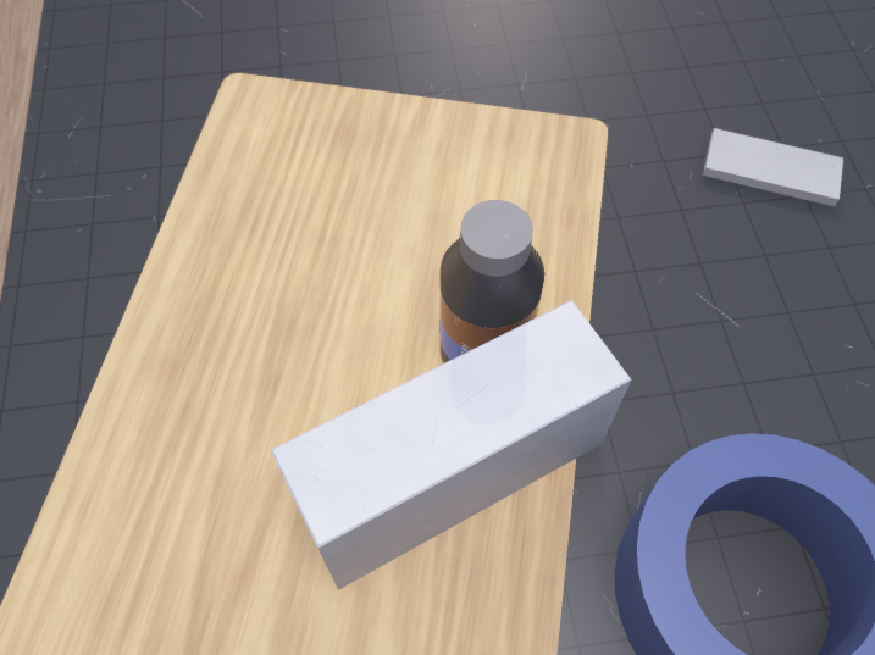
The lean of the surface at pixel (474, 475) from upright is 0 degrees.
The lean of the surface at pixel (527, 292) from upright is 27 degrees.
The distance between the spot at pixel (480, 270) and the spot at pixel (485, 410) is 5.8cm.
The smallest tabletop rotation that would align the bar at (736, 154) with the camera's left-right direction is 18 degrees.
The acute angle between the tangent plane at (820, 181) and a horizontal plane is 0 degrees.
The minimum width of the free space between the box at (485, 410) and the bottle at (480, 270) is 0.7cm.
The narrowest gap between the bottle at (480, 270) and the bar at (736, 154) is 15.3cm.
